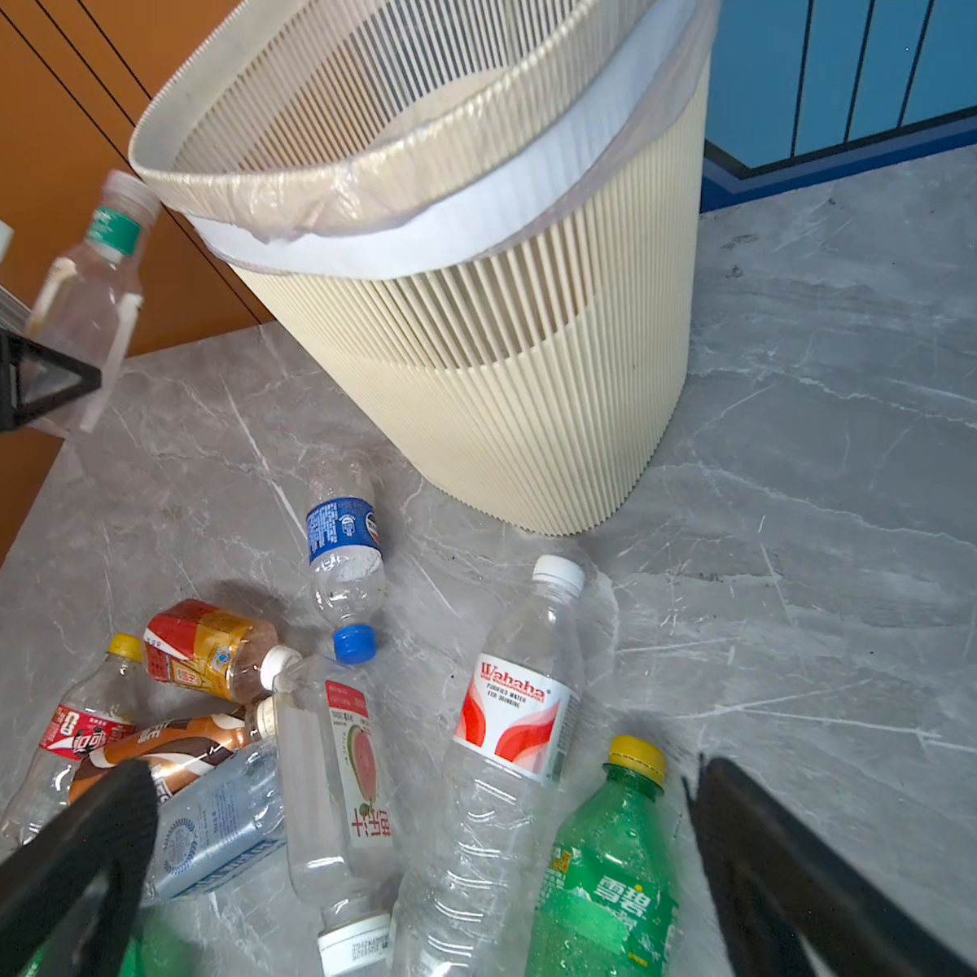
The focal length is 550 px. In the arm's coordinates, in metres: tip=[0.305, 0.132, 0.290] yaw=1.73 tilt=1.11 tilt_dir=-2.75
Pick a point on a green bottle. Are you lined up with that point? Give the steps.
Green bottle: at (606, 897)
Where the gripper would land if it went straight down: (610, 836)
Offset right in the image ≈ -0.005 m
Offset up in the image ≈ -0.024 m
Image right, in the arm's axes = (cos(yaw), sin(yaw)) = (cos(1.73), sin(1.73)) = (-0.159, 0.987)
Image up, in the arm's axes = (-sin(yaw), cos(yaw)) = (-0.987, -0.159)
Move = offset right × image right + offset up × image up = -0.005 × (-0.159, 0.987) + (-0.024) × (-0.987, -0.159) = (0.024, -0.001) m
Goal = tip + move = (0.305, 0.132) + (0.024, -0.001) = (0.329, 0.131) m
Length of the move = √(0.024² + (-0.001)²) = 0.024 m
Lined up (within 0.02 m)? 0.024 ≥ 0.02, so no
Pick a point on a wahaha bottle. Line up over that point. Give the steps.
Wahaha bottle: at (459, 927)
Where the gripper would land if it went straight down: (610, 836)
Offset right in the image ≈ -0.085 m
Offset up in the image ≈ -0.036 m
Image right, in the arm's axes = (cos(yaw), sin(yaw)) = (cos(1.73), sin(1.73)) = (-0.159, 0.987)
Image up, in the arm's axes = (-sin(yaw), cos(yaw)) = (-0.987, -0.159)
Move = offset right × image right + offset up × image up = -0.085 × (-0.159, 0.987) + (-0.036) × (-0.987, -0.159) = (0.049, -0.078) m
Goal = tip + move = (0.305, 0.132) + (0.049, -0.078) = (0.354, 0.054) m
Length of the move = √(0.049² + (-0.078)²) = 0.092 m
Lined up already (within 0.02 m)? 0.092 ≥ 0.02, so no
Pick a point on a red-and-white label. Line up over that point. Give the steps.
Red-and-white label: at (519, 707)
Where the gripper would land if it went straight down: (610, 836)
Offset right in the image ≈ -0.036 m
Offset up in the image ≈ 0.057 m
Image right, in the arm's axes = (cos(yaw), sin(yaw)) = (cos(1.73), sin(1.73)) = (-0.159, 0.987)
Image up, in the arm's axes = (-sin(yaw), cos(yaw)) = (-0.987, -0.159)
Move = offset right × image right + offset up × image up = -0.036 × (-0.159, 0.987) + 0.057 × (-0.987, -0.159) = (-0.051, -0.045) m
Goal = tip + move = (0.305, 0.132) + (-0.051, -0.045) = (0.254, 0.087) m
Length of the move = √((-0.051)² + (-0.045)²) = 0.068 m
Lined up already (within 0.02 m)? 0.068 ≥ 0.02, so no
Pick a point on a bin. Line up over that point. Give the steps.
Bin: at (432, 168)
Where the gripper would land if it went straight down: (610, 836)
Offset right in the image ≈ 0.011 m, after correcting for the viewing angle (in raw pixels, the point is left of the landing spot)
Offset up in the image ≈ 0.151 m
Image right, in the arm's axes = (cos(yaw), sin(yaw)) = (cos(1.73), sin(1.73)) = (-0.159, 0.987)
Image up, in the arm's axes = (-sin(yaw), cos(yaw)) = (-0.987, -0.159)
Move = offset right × image right + offset up × image up = 0.011 × (-0.159, 0.987) + 0.151 × (-0.987, -0.159) = (-0.151, -0.013) m
Goal = tip + move = (0.305, 0.132) + (-0.151, -0.013) = (0.154, 0.119) m
Length of the move = √((-0.151)² + (-0.013)²) = 0.152 m
Lined up already (within 0.02 m)? 0.152 ≥ 0.02, so no
